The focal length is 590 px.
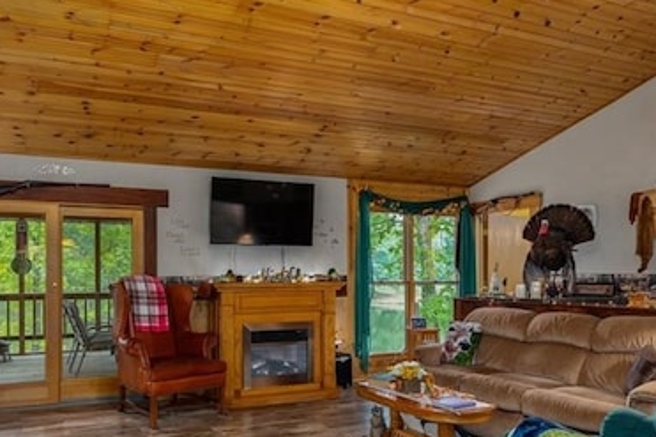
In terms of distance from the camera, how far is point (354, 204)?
22.5 ft

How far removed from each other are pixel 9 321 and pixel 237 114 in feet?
9.13

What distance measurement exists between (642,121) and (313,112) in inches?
122

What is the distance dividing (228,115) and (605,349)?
339 cm

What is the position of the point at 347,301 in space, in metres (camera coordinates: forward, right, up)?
(6.76, 0.20, -0.95)

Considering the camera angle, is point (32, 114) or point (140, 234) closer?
point (32, 114)

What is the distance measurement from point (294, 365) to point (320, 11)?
3291 millimetres

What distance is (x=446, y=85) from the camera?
5346 mm

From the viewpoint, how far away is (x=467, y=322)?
5168mm

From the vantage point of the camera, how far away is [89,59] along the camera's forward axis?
4073 mm

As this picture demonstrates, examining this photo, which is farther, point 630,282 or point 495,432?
point 630,282

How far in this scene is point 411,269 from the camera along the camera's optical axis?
290 inches

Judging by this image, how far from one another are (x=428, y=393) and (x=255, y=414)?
6.04ft

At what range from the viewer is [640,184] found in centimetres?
602

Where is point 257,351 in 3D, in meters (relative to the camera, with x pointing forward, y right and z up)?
(5.55, -0.69, -1.27)

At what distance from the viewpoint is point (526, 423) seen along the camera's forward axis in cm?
275

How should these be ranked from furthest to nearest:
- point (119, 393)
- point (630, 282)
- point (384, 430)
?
point (630, 282), point (119, 393), point (384, 430)

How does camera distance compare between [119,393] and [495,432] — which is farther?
[119,393]

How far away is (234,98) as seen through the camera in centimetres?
491

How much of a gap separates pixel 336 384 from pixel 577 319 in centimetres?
244

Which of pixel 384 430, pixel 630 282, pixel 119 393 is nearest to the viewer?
pixel 384 430

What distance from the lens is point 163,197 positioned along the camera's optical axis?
18.6 feet

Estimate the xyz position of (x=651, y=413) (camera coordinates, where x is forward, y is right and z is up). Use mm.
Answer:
(3341, 1712, -1051)
